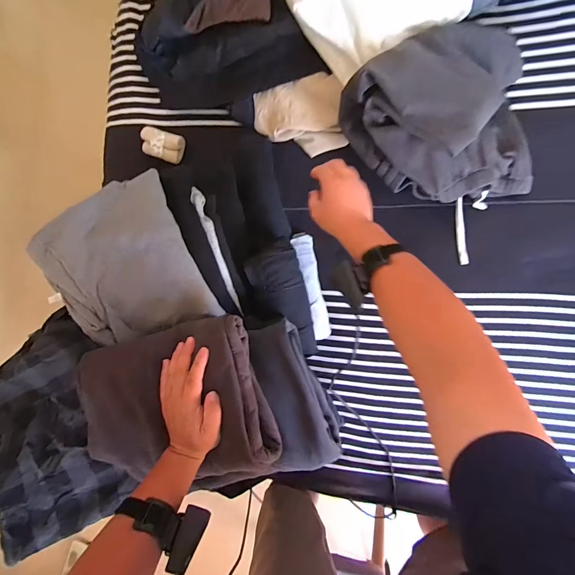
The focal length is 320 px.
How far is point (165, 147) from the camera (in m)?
0.683
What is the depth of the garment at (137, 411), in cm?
48.1
